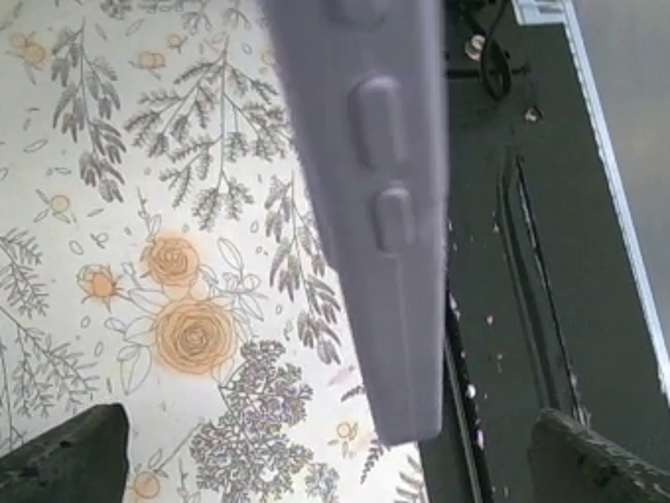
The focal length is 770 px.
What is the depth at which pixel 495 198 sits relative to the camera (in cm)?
46.0

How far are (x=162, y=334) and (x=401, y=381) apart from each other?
292 mm

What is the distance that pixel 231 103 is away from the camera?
0.45 meters

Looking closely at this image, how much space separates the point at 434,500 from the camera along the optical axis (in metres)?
0.39

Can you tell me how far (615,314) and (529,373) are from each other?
68mm

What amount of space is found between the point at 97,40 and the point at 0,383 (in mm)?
198

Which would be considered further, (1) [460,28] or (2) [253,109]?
(1) [460,28]

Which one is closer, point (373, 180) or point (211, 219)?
point (373, 180)

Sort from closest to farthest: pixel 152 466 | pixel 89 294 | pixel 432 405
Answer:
pixel 432 405, pixel 152 466, pixel 89 294

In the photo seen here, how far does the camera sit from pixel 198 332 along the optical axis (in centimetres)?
39.2

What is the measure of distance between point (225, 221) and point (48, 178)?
3.70 inches

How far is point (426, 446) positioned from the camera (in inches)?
15.77

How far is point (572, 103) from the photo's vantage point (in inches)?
19.48

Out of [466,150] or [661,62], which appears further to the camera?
[661,62]

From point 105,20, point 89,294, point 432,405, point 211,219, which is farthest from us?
point 105,20

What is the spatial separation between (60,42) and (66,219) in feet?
0.35

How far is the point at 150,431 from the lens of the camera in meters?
0.37

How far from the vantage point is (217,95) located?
0.45 meters

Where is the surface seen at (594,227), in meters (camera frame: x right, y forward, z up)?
(0.156, 0.467, 0.014)

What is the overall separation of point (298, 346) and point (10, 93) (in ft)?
0.67

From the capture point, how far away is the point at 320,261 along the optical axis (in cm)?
42.2

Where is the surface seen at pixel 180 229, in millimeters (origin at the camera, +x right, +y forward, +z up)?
(-82, 411, 11)

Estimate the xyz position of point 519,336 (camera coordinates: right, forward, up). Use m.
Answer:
(0.104, 0.431, -0.048)
